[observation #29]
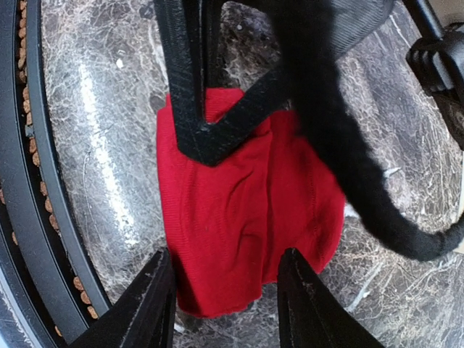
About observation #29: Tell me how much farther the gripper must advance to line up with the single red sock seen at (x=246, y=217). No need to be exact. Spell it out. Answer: Two centimetres.
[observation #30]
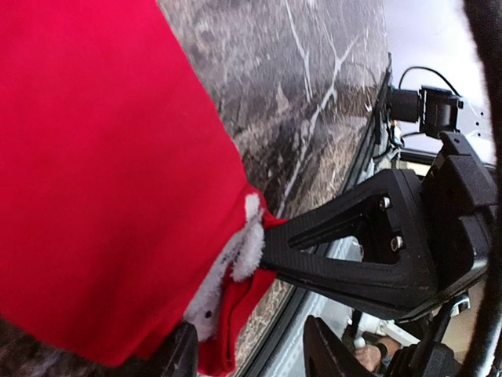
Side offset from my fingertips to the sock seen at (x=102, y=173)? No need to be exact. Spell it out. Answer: Left: four centimetres.
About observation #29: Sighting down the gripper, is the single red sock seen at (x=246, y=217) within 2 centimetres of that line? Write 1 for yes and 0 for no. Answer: 1
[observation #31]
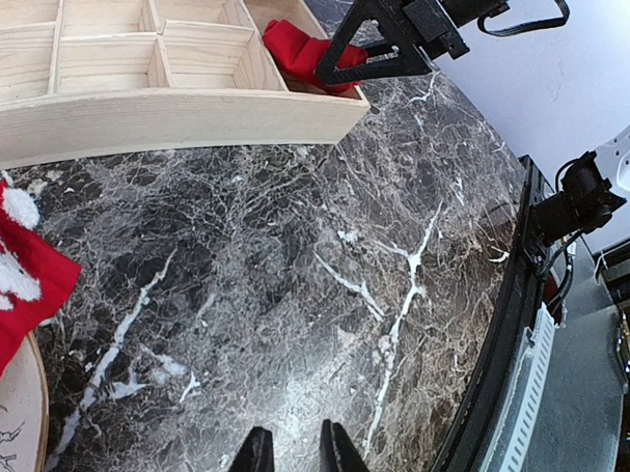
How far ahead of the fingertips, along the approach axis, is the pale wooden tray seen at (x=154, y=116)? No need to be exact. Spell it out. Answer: Fifteen centimetres.
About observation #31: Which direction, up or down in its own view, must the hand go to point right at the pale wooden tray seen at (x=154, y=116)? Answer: Up.
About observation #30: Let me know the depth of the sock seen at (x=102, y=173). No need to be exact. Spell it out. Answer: Six centimetres.
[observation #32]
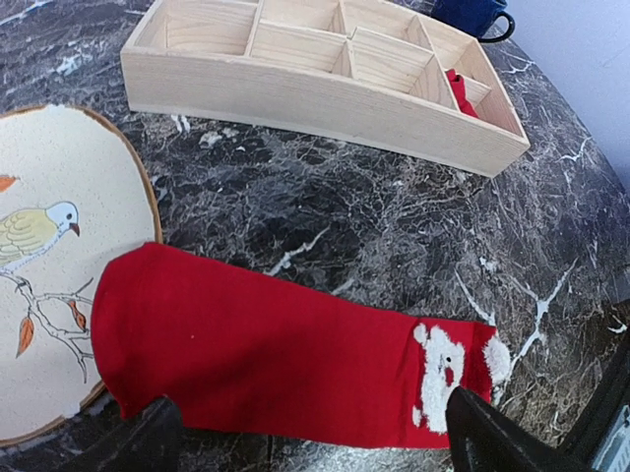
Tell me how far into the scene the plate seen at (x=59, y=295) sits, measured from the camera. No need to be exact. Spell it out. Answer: Fourteen centimetres.
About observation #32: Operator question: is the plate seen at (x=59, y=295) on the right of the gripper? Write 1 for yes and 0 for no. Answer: 0
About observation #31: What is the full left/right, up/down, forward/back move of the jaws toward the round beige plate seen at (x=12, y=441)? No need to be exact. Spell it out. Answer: Left: thirteen centimetres, down: four centimetres, forward: one centimetre.
